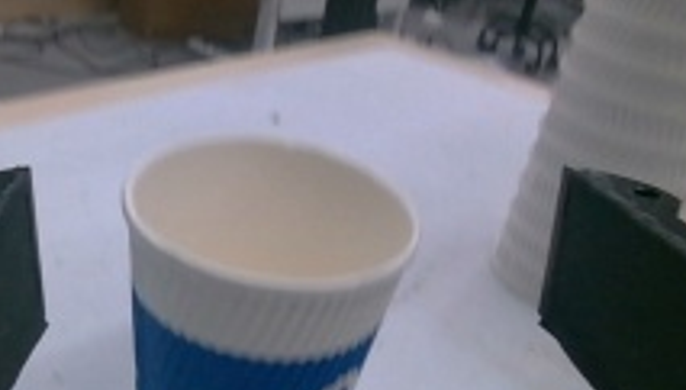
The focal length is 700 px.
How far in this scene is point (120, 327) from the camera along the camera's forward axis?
26.3 cm

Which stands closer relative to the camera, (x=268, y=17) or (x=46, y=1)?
(x=268, y=17)

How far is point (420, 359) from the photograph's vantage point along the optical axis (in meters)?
0.289

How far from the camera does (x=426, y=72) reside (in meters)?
0.664

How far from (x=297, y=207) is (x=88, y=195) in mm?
170

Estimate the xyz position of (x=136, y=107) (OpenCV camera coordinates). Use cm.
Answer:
(-13.9, -5.9, 45.6)

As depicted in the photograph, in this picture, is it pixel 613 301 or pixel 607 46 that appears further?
pixel 607 46

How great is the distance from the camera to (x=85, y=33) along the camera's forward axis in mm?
2568

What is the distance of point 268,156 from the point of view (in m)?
0.213

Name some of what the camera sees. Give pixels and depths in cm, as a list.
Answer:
- cup (268, 327): 15.6 cm

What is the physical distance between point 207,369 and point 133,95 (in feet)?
1.159

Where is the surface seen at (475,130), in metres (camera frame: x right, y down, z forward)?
(0.095, -0.048, 0.545)

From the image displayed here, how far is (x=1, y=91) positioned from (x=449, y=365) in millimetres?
1997

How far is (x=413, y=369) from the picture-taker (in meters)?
0.283

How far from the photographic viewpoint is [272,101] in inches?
20.33

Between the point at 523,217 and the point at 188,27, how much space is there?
252.6cm

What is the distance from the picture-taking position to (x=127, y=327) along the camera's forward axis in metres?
0.264

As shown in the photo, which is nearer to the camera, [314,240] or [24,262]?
[24,262]
